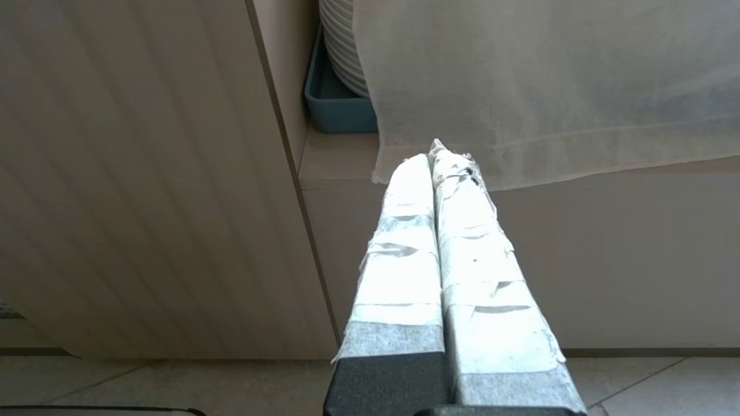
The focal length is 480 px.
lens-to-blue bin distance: 44.5 centimeters
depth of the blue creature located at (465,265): can't see any blue creature
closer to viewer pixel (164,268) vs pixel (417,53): pixel (417,53)
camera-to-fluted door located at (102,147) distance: 40.3 centimeters
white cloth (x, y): (583,43)
